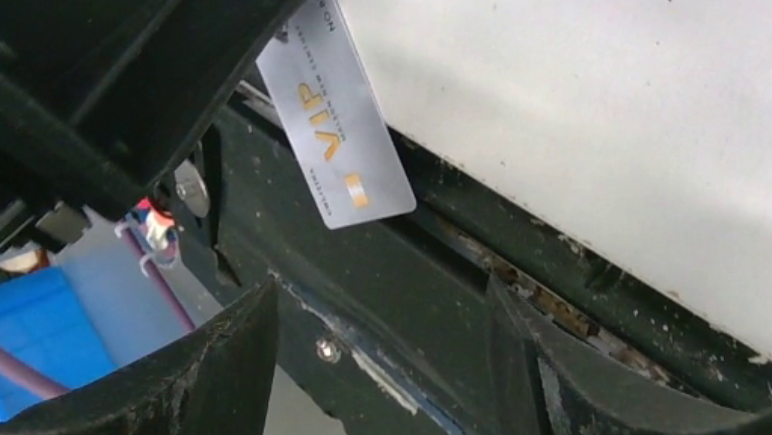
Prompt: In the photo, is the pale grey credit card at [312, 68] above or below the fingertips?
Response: above

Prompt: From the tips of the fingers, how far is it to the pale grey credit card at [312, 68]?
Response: ~3.2 inches

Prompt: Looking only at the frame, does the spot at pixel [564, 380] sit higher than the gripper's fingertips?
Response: no

